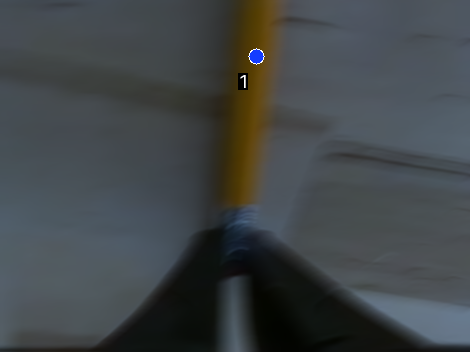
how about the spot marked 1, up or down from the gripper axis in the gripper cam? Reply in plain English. In the camera picture, the vertical way to aim at the spot marked 1 is up.
